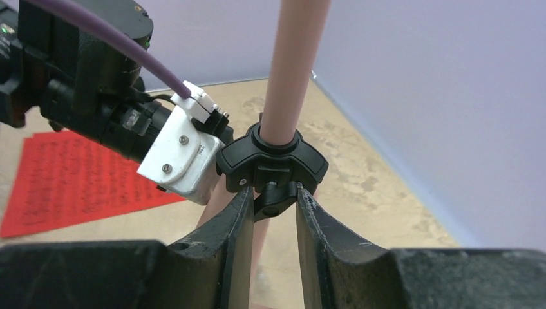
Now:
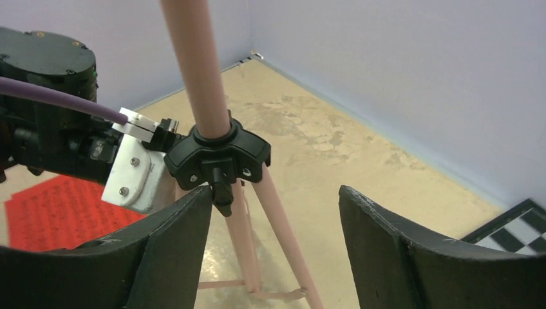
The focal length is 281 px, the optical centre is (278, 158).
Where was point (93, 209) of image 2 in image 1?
[105, 175]
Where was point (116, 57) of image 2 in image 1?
[177, 32]
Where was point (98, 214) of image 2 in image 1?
[109, 182]
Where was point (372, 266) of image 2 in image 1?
on the gripper
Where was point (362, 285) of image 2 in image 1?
on the gripper
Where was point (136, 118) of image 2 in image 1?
moved
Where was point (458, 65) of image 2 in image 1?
[528, 155]
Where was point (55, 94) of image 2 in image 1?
moved
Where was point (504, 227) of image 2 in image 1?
out of view
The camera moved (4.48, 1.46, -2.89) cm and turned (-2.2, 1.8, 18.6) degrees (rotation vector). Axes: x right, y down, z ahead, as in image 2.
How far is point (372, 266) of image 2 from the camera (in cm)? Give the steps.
In image 1: it moves with the camera, so can't triangulate
Depth by eye ≈ 10.2 cm
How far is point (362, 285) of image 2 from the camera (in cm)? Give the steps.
In image 1: it moves with the camera, so can't triangulate
Depth by eye ≈ 11.4 cm
